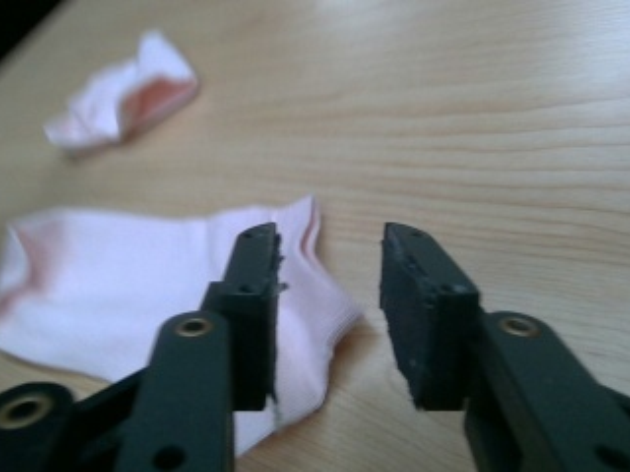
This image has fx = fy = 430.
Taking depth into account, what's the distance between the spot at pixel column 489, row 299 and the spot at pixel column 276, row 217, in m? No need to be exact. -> 0.09 metres
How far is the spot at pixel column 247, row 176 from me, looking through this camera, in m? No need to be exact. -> 0.21 metres
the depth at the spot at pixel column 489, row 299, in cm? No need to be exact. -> 13 centimetres
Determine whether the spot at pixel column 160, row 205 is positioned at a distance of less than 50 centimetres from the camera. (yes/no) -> yes
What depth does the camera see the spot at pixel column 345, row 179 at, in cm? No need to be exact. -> 18 centimetres
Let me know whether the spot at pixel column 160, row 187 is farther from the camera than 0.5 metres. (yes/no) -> no
